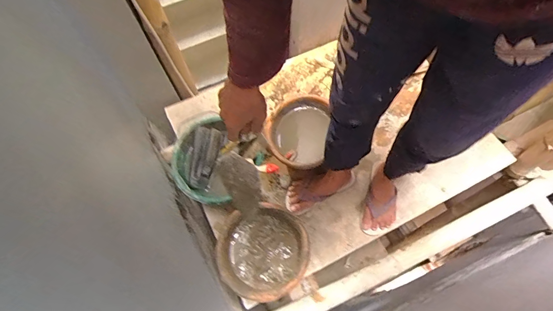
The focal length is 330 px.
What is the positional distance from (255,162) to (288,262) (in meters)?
0.30

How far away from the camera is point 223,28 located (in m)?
2.25

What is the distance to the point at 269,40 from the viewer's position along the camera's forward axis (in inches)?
18.30

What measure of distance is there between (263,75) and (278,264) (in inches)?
23.09

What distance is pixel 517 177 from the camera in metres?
1.14

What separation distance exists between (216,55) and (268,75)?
6.169 ft

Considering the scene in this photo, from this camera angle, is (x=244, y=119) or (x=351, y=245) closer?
(x=244, y=119)

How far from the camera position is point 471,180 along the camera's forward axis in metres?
1.08

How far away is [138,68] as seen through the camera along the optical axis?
3.447 feet

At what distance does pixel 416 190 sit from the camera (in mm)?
1075

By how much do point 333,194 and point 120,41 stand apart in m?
0.80

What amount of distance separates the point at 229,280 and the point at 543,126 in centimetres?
121.7

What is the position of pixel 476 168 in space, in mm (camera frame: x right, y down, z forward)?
(656, 42, 1074)

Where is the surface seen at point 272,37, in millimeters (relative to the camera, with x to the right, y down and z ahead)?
(-6, -167, 465)

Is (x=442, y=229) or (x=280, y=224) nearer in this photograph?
(x=280, y=224)

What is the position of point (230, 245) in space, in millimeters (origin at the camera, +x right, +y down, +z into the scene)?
(-125, 247, 903)

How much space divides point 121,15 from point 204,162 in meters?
0.47

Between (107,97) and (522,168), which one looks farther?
(522,168)

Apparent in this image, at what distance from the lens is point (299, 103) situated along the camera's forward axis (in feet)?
3.48

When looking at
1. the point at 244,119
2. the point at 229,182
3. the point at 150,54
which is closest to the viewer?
the point at 244,119

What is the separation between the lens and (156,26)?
962 millimetres

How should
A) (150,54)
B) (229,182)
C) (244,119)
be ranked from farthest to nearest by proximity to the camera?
1. (150,54)
2. (229,182)
3. (244,119)

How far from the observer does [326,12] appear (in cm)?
124.9
